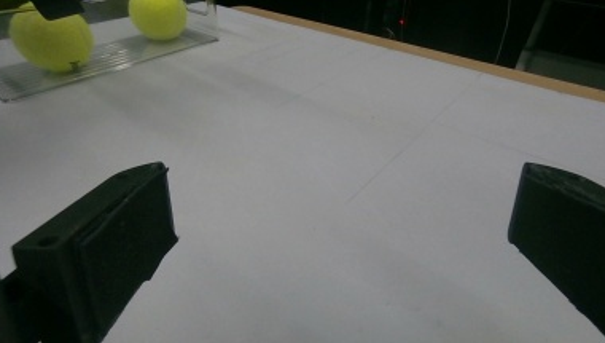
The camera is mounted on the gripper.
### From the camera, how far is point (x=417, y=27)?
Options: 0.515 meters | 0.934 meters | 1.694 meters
1.694 meters

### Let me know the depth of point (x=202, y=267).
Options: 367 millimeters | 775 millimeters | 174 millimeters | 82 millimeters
174 millimeters

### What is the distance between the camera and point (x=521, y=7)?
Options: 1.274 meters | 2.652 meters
1.274 meters

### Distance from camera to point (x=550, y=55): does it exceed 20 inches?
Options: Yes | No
Yes

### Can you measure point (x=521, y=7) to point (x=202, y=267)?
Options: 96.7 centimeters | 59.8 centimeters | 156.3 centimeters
156.3 centimeters

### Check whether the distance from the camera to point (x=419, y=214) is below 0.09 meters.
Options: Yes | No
No

